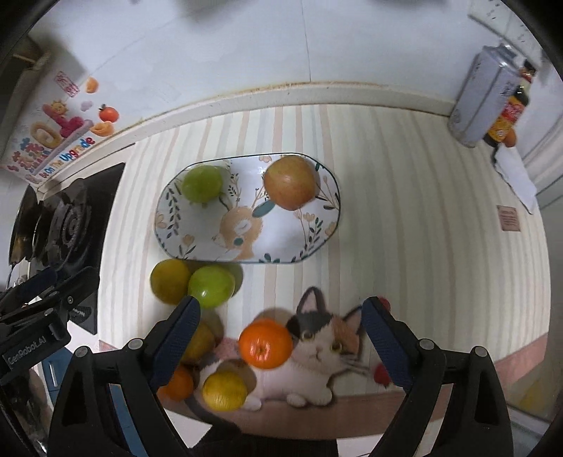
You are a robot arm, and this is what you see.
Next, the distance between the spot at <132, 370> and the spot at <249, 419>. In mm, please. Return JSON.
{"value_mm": 279}

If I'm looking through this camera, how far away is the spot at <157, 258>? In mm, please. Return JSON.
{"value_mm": 320}

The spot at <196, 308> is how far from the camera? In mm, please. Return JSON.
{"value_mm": 103}

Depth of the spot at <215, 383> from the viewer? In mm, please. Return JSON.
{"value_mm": 212}

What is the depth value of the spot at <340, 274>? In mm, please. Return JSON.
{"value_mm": 269}

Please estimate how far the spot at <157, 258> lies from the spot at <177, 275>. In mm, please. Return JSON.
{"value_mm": 100}

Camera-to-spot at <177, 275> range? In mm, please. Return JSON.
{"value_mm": 254}

